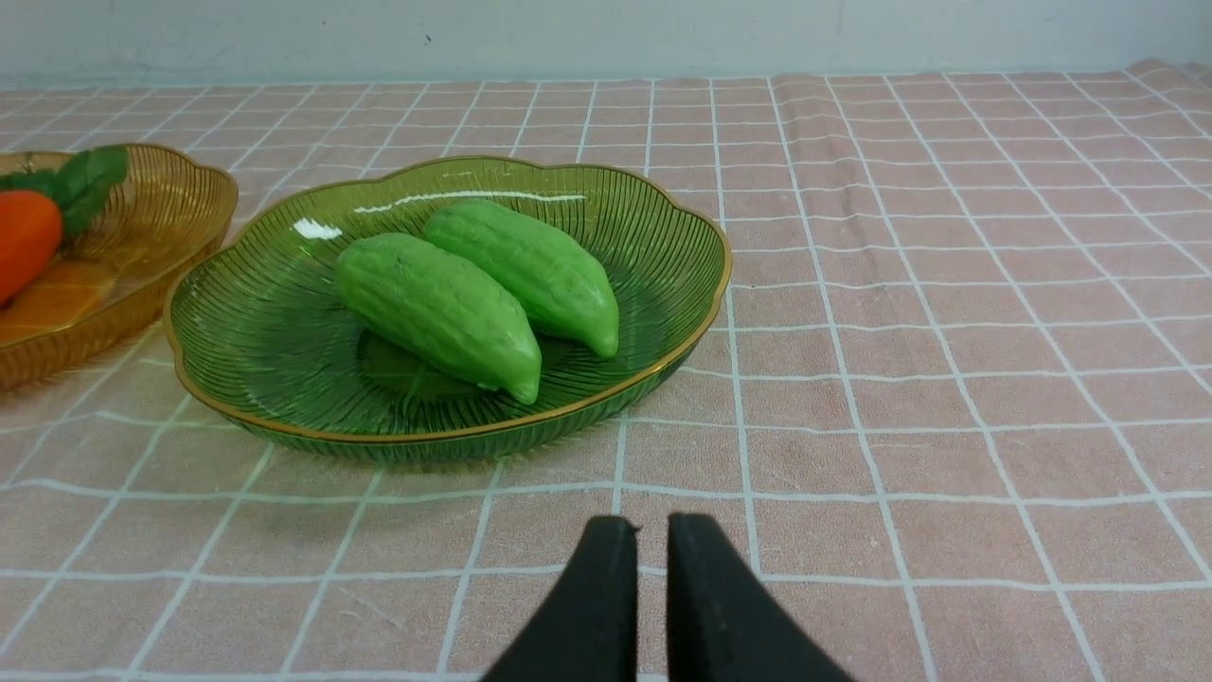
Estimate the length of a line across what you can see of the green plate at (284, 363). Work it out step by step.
Real size: about 23.7 cm
Opposite edges: (178, 375), (728, 248)
Size in pixels = sqrt((728 - 178)^2 + (375 - 248)^2) = 564 px
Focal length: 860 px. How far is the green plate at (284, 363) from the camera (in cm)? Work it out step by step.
Distance from the camera = focal length * real size / size in pixels = 860 * 23.7 / 564 = 36.1 cm
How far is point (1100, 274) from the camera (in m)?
0.451
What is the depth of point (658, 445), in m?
0.345
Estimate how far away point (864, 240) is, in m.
0.490
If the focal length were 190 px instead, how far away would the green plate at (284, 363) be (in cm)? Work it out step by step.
Distance from the camera = focal length * real size / size in pixels = 190 * 23.7 / 564 = 8.0 cm
